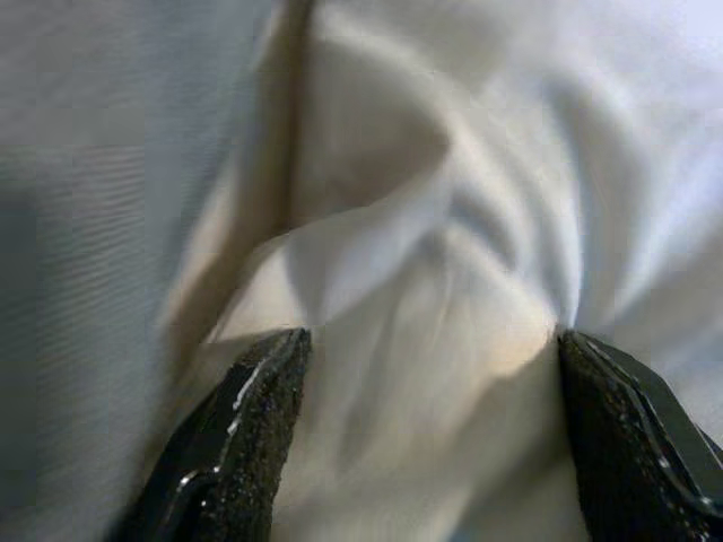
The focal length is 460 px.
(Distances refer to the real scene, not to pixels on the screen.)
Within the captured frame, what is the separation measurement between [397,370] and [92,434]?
62mm

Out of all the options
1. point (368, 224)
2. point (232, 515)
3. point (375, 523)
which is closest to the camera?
point (232, 515)

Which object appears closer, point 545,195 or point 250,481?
point 250,481

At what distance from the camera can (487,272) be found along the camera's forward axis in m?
0.114

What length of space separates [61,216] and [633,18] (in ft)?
0.438

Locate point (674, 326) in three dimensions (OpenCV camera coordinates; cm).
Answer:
(7.6, 1.4, 11.4)

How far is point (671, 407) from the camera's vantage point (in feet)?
0.278

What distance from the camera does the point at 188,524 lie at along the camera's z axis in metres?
0.062

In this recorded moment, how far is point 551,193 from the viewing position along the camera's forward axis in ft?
0.376

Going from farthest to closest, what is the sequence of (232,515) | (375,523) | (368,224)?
(368,224) > (375,523) > (232,515)

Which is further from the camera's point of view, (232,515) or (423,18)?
(423,18)

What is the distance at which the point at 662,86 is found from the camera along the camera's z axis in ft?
0.379

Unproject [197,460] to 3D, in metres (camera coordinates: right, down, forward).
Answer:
(-0.026, 0.028, 0.070)

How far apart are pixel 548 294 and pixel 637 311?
2.3 cm

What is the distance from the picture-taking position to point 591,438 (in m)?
0.086

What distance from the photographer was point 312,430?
0.107 meters

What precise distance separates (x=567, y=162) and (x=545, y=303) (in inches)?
1.40

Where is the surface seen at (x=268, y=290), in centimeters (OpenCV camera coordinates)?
(-2.6, 0.5, 12.3)

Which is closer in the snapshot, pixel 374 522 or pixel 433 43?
pixel 374 522

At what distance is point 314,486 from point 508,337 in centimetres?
5.5

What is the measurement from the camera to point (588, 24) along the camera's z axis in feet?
0.379

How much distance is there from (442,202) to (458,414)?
0.165 feet

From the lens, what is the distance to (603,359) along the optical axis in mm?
93
